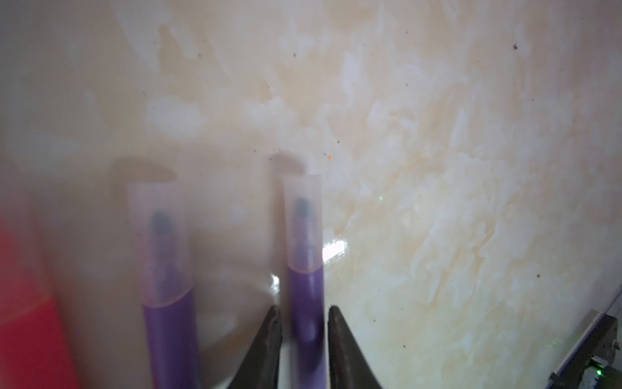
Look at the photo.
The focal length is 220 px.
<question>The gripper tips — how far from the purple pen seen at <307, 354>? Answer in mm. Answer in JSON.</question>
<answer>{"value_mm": 15}</answer>
